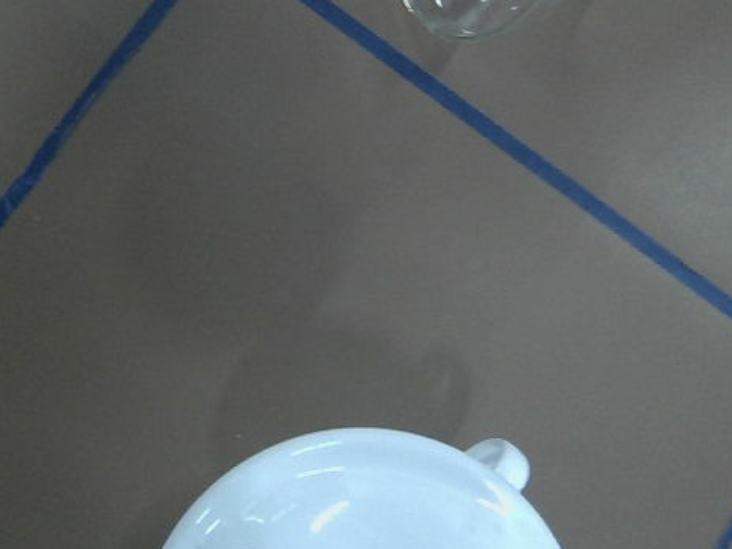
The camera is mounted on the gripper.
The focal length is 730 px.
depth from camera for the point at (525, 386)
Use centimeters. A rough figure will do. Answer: 38
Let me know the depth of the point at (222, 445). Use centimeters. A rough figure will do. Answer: 36
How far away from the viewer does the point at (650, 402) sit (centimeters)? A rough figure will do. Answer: 39
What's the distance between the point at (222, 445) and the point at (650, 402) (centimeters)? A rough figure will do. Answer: 22
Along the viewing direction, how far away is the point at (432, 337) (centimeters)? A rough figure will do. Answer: 38
